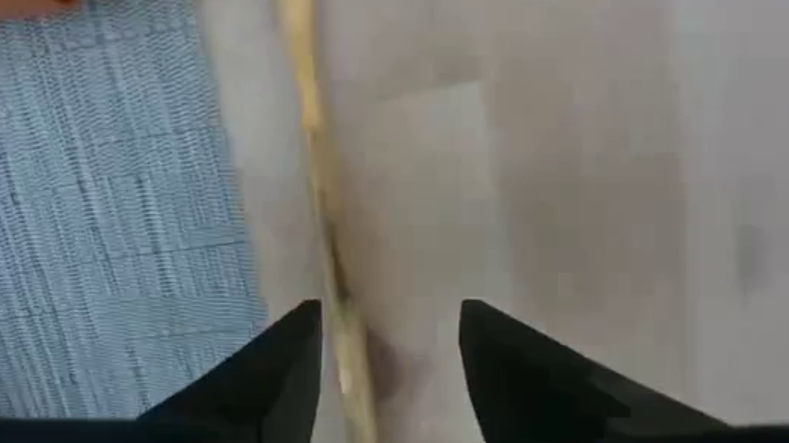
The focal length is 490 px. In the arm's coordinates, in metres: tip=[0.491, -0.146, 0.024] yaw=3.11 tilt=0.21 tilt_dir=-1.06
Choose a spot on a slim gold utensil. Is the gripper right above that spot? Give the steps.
Slim gold utensil: at (319, 231)
Where the gripper would land: (390, 290)
Error right in the picture ≈ -0.018 m
Error up in the picture ≈ 0.015 m
Picture right, in the arm's axes = (cos(yaw), sin(yaw)) = (cos(3.11), sin(3.11)) = (-1.000, 0.032)
Picture up, in the arm's axes = (-sin(yaw), cos(yaw)) = (-0.032, -1.000)
Move = error right × picture right + error up × picture up = -0.018 × (-1.000, 0.032) + 0.015 × (-0.032, -1.000) = (0.018, -0.016) m
Target = tip + move = (0.491, -0.146) + (0.018, -0.016) = (0.509, -0.162) m
Length of the move = √(0.018² + (-0.016)²) = 0.024 m
Lined up (within 0.02 m)? 0.024 ≥ 0.02, so no
